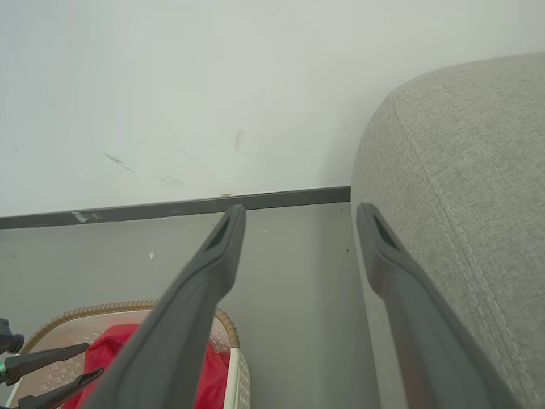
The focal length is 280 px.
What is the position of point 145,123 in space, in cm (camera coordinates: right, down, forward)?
(-21.7, -13.9, 49.0)

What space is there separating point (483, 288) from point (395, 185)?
0.101 metres

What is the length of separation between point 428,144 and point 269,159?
13.85 inches

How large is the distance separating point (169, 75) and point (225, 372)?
42.3 centimetres

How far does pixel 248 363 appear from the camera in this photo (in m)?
0.430

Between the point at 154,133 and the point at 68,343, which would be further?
the point at 154,133

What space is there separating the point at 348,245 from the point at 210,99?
0.353 m

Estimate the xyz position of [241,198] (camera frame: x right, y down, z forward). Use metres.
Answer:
(-0.064, -0.013, 0.608)

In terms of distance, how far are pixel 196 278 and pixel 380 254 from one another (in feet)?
0.170

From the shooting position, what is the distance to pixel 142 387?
0.055 meters

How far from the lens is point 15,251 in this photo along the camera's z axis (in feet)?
2.279

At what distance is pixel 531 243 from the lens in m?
0.125

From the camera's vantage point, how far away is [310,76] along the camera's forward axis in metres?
0.405

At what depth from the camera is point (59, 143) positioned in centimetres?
53.8

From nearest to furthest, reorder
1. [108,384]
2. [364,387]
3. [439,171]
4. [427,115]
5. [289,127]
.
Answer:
[108,384]
[439,171]
[427,115]
[364,387]
[289,127]

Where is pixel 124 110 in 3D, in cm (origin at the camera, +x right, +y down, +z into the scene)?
(-24.6, -15.7, 47.5)

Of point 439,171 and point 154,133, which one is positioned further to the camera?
point 154,133

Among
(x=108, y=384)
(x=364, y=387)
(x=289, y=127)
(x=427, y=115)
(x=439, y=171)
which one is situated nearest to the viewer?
(x=108, y=384)

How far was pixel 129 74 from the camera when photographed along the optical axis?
426 millimetres

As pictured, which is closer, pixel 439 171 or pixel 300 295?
pixel 439 171

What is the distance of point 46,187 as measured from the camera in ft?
2.087

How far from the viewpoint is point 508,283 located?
4.85 inches

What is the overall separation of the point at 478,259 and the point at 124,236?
27.03 inches
